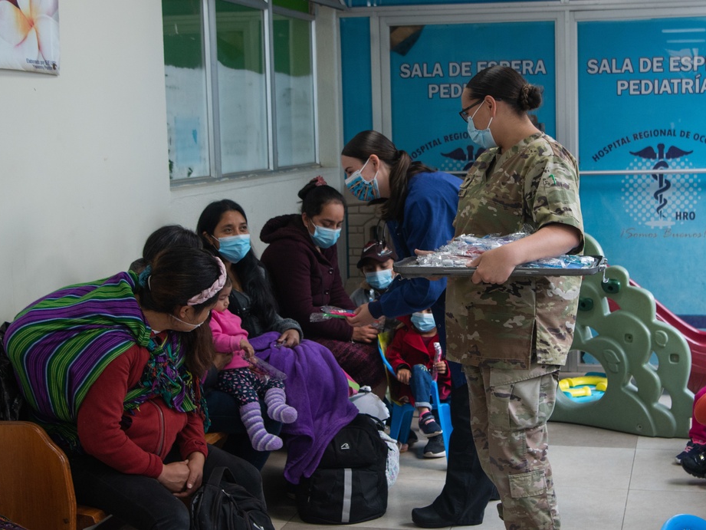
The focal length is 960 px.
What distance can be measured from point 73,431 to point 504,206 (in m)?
1.47

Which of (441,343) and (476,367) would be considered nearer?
(476,367)

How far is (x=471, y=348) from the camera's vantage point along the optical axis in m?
2.81

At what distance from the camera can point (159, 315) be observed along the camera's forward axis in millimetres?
3006

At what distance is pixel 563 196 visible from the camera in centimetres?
262

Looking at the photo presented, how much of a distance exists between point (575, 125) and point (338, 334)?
258 cm

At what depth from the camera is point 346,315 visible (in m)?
3.65

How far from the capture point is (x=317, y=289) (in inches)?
181

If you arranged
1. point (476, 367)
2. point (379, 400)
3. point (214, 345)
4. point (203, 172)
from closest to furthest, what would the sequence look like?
point (476, 367) < point (214, 345) < point (379, 400) < point (203, 172)

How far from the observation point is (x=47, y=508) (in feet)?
9.17

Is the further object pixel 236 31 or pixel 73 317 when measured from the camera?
pixel 236 31

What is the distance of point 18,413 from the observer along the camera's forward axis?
292 cm

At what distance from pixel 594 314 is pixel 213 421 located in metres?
2.32

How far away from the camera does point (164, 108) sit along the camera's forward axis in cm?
419

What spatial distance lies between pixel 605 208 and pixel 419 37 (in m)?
1.67

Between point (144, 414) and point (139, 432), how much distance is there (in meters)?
0.06

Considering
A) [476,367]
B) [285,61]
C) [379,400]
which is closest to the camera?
[476,367]

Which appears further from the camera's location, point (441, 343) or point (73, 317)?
point (441, 343)

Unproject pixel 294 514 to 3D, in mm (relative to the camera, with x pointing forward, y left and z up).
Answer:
(3894, 235, -1007)

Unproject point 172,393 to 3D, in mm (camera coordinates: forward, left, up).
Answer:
(3119, 585, -414)

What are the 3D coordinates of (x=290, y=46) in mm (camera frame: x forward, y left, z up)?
(6202, 400, 1406)

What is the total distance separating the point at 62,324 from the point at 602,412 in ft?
10.1

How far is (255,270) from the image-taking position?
415cm
